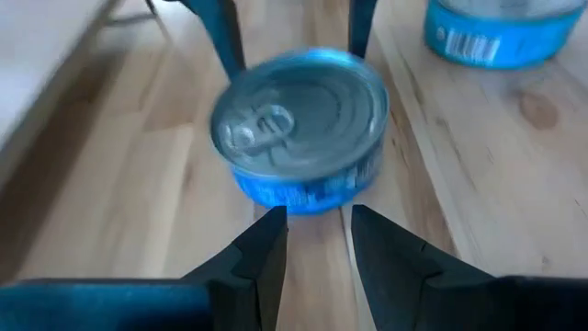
The blue-sided can at pixel (299, 119) is approximately 8 cm in width.
Of the blue-labelled can at pixel (487, 33) and the blue-sided can at pixel (299, 119), the lower depth value goes to the blue-sided can.
